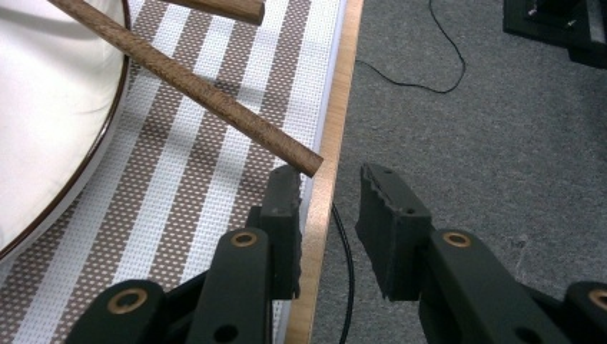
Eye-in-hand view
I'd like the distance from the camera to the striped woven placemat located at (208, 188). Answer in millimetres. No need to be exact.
122
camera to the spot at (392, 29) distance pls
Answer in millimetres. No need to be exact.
1000
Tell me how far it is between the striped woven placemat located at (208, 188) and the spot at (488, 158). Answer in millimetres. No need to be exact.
935
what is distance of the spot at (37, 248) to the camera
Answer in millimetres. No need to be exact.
109
